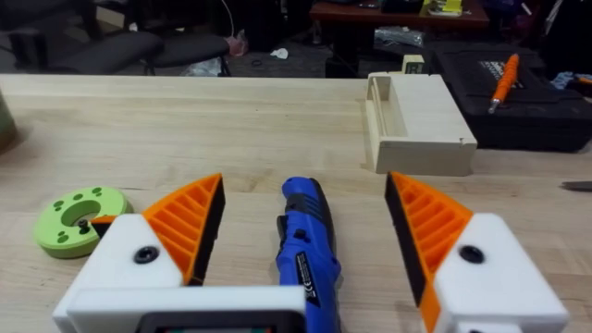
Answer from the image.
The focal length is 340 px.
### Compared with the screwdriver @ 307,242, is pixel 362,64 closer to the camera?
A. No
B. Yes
A

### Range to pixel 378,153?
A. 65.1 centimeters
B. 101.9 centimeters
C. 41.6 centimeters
C

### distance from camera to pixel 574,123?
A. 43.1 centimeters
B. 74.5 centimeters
A

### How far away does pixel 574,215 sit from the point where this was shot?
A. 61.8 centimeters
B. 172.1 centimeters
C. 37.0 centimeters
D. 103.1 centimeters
C

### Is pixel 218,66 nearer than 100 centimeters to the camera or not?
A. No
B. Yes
A

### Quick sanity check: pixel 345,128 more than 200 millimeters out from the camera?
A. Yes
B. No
A

